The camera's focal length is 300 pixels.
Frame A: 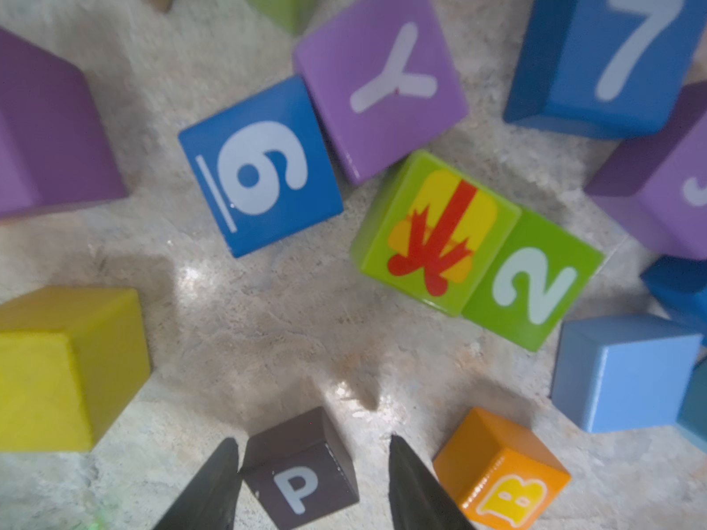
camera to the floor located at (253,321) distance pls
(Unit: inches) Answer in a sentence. The camera is separated from the floor located at (253,321) by 3.5 inches.
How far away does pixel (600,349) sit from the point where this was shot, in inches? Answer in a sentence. The estimated depth of pixel (600,349) from the camera is 3.7 inches.
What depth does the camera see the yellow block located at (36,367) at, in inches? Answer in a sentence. From where the picture was taken, the yellow block located at (36,367) is about 2.1 inches away.
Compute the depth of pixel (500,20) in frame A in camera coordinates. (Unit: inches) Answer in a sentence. Relative to the camera, pixel (500,20) in frame A sits at a depth of 3.1 inches.
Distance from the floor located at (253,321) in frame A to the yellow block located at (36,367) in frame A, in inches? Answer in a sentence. The floor located at (253,321) in frame A lies at a distance from the yellow block located at (36,367) in frame A of about 1.9 inches.
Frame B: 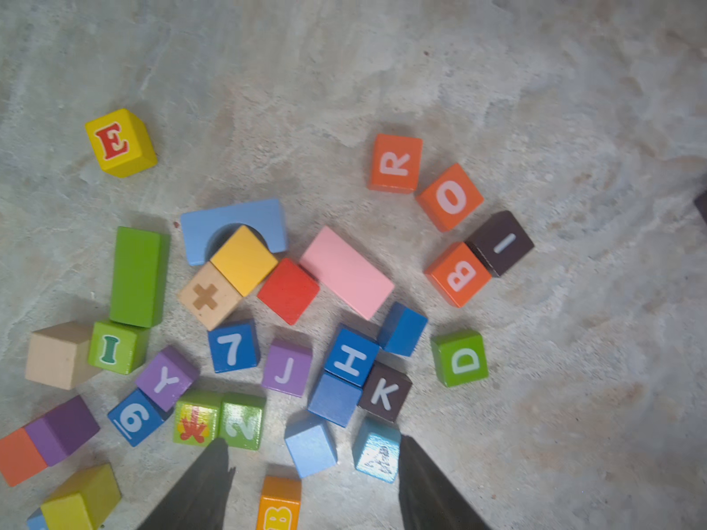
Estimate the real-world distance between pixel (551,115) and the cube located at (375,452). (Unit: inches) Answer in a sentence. distance from pixel (551,115) to the cube located at (375,452) is roughly 9.4 inches
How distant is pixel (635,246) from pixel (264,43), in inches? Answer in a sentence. Pixel (264,43) and pixel (635,246) sit about 11.0 inches from each other.
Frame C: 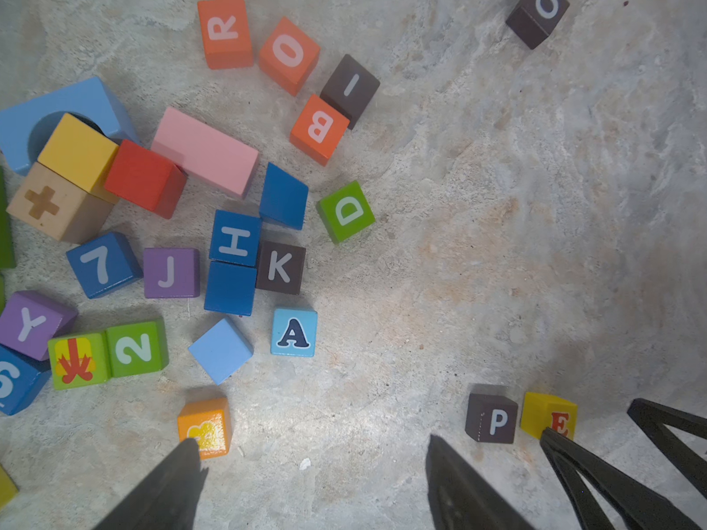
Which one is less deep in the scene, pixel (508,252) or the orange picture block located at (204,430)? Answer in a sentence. From the camera's viewpoint, the closer of pixel (508,252) and the orange picture block located at (204,430) is the orange picture block located at (204,430).
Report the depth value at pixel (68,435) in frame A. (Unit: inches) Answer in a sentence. The distance between the lens and pixel (68,435) in frame A is 2.3 inches.
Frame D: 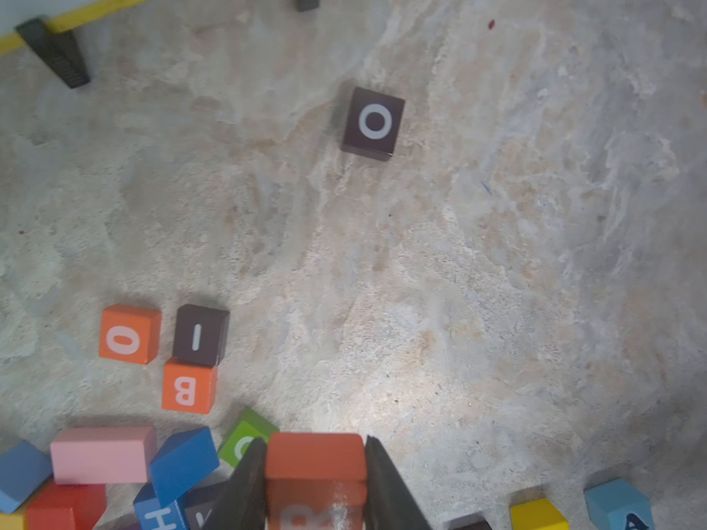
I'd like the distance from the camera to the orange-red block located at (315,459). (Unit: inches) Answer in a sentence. The camera sees the orange-red block located at (315,459) at a depth of 3.1 inches.
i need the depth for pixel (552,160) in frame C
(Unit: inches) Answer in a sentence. The camera is separated from pixel (552,160) in frame C by 10.0 inches.
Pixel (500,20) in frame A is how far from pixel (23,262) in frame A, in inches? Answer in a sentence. Taking depth into account, pixel (23,262) in frame A and pixel (500,20) in frame A are 5.5 inches apart.
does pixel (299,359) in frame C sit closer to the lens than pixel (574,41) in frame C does Yes
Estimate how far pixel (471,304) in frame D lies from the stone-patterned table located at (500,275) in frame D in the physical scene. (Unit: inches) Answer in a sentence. The estimated distance from pixel (471,304) in frame D to the stone-patterned table located at (500,275) in frame D is 1.0 inches.
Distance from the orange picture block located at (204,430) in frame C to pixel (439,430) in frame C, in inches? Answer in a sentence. Measured in 3D, the distance from pixel (439,430) in frame C to the orange picture block located at (204,430) in frame C is 6.6 inches.
